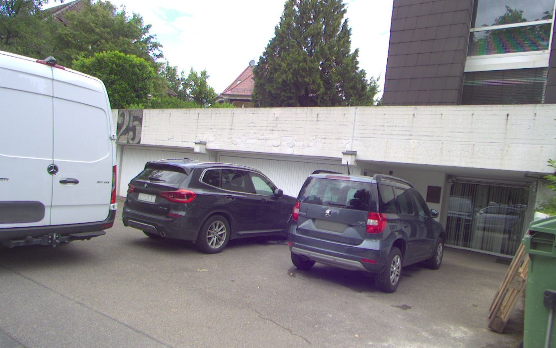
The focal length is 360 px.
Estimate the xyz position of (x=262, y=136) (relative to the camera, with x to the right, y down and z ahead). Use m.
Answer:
(-0.47, -1.07, 11.01)

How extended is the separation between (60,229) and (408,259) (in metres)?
5.10

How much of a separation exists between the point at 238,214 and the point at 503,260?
23.1ft

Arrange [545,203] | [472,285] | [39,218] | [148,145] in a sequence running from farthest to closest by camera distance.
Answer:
[148,145] → [545,203] → [472,285] → [39,218]

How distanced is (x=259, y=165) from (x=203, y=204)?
543 centimetres

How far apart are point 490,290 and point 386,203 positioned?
2.59 m

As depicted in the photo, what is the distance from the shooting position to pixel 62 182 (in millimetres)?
4957

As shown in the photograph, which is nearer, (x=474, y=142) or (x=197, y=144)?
(x=474, y=142)

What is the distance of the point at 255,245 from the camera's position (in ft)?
26.7

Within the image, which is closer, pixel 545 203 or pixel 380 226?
pixel 380 226

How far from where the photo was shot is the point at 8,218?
179 inches

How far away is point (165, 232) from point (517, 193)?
36.0 ft

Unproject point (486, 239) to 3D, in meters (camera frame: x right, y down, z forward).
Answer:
(5.96, 1.80, 9.95)

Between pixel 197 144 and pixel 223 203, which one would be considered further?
pixel 197 144

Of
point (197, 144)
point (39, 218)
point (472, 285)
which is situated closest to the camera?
point (39, 218)

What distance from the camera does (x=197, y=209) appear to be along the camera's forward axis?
246 inches

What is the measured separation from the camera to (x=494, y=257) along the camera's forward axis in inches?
365

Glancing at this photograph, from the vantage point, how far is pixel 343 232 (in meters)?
5.18

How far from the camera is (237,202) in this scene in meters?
7.03

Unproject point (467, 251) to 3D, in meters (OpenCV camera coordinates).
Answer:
(5.34, 2.11, 9.82)

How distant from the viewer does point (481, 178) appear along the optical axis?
393 inches

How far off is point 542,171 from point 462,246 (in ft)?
13.0

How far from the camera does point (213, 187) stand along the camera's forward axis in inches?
266
